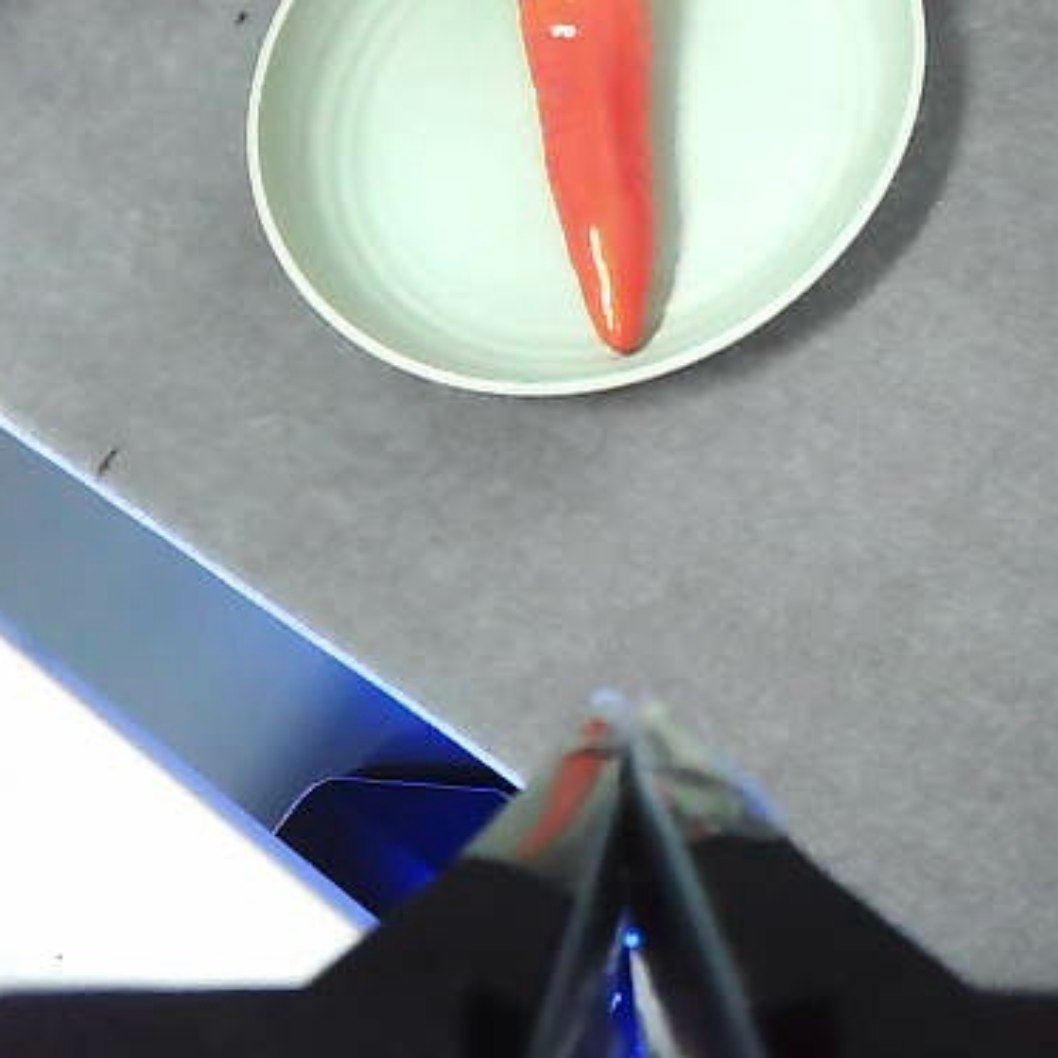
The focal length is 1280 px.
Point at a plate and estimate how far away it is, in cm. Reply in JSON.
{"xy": [395, 157], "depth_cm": 40.1}
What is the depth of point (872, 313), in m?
0.355
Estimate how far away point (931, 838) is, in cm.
31.0
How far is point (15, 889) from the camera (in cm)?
34.7
